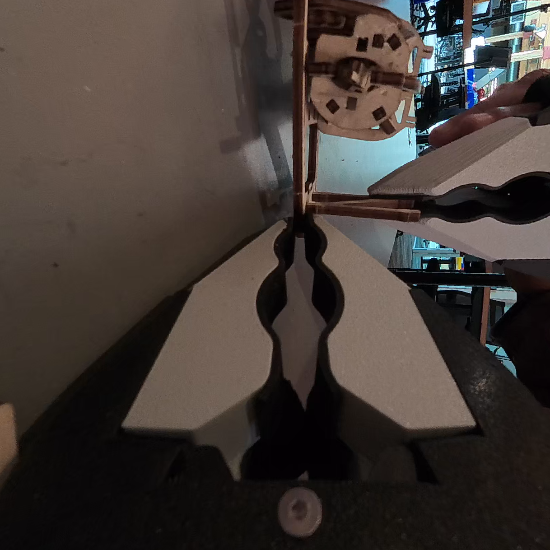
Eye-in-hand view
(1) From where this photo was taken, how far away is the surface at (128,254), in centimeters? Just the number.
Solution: 8.8
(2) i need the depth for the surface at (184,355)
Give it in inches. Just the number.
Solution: 3.2
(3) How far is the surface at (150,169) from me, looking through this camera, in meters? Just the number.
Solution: 0.093
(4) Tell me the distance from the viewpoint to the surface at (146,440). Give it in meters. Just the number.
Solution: 0.066
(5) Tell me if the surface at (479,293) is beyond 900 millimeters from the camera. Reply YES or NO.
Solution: YES
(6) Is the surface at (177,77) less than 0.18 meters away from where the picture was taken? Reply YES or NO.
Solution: YES
